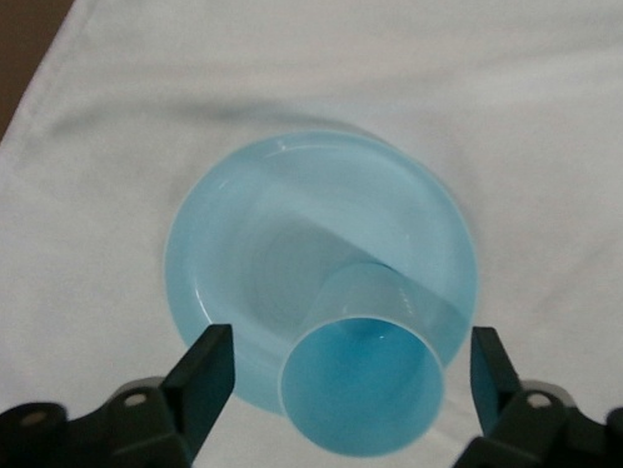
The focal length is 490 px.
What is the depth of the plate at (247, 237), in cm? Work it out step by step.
Real size ≈ 18.8 cm
Opposite edges: (169, 305), (463, 221)
Size in the image = √((463 - 169)² + (305 - 221)²) = 306 px
Depth = focal length · real size / size in the image = 490 · 18.8 / 306 = 30.1 cm
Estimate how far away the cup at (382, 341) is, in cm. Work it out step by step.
Real size ≈ 10.0 cm
Opposite edges: (329, 450), (412, 283)
Size in the image = √((412 - 329)² + (450 - 283)²) = 186 px
Depth = focal length · real size / size in the image = 490 · 10.0 / 186 = 26.3 cm
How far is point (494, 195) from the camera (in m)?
0.28
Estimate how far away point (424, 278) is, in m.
0.29
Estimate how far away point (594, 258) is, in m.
0.29
